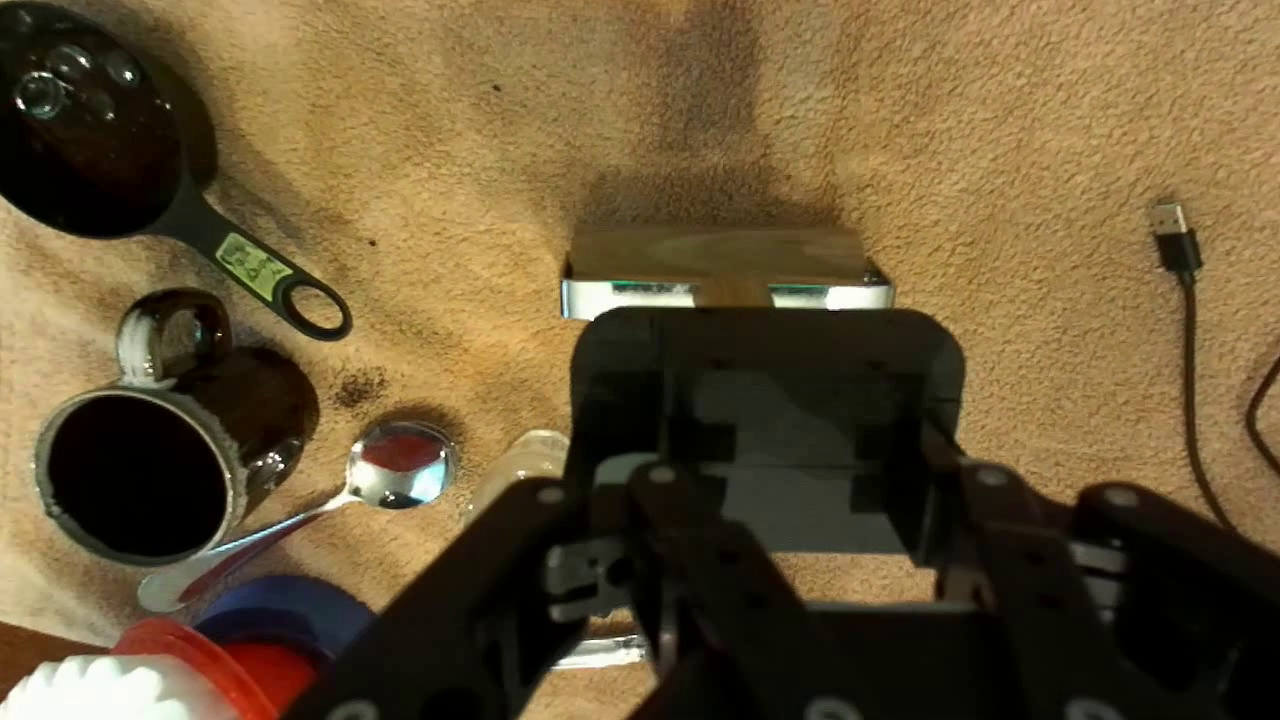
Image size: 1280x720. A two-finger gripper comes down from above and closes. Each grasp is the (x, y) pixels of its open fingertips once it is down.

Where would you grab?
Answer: [[404, 516], [418, 396]]

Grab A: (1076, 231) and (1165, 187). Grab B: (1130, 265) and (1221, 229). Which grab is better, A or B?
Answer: B

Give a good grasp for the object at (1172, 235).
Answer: [[1129, 271], [1224, 239]]

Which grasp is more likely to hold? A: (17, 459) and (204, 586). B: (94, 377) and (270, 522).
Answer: B

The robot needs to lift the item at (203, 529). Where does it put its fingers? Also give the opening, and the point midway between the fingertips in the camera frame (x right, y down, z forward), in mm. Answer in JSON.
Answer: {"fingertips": [[109, 360], [255, 531]], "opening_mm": 87, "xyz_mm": [-186, 35, 296]}

